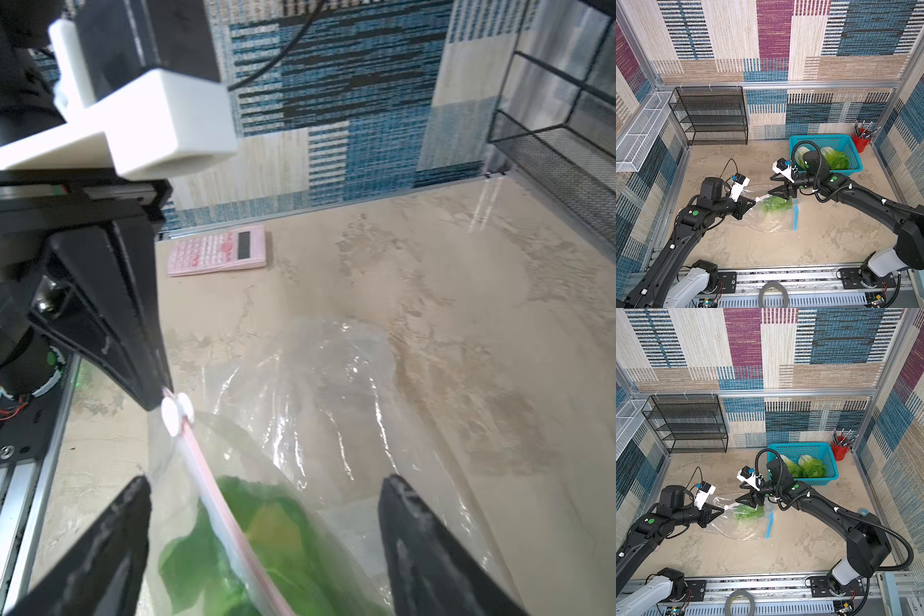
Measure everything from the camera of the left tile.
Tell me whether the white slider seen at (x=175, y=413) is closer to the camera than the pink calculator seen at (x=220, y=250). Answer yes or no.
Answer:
yes
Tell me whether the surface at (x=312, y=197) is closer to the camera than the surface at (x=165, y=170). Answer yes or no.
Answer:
no
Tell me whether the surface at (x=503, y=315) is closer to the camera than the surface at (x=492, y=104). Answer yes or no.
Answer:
yes
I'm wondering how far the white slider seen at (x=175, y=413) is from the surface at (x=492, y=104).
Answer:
72 cm
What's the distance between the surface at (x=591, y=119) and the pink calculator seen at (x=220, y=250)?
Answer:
56 cm
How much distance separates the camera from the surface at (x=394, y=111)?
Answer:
60 cm
